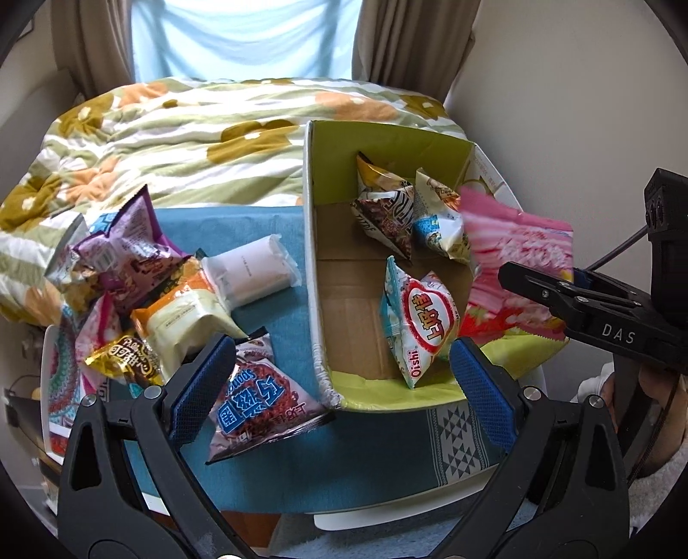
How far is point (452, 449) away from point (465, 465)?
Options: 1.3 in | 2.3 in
1.3 in
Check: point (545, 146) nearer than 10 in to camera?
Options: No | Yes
No
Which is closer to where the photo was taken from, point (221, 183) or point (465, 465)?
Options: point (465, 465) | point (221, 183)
point (465, 465)
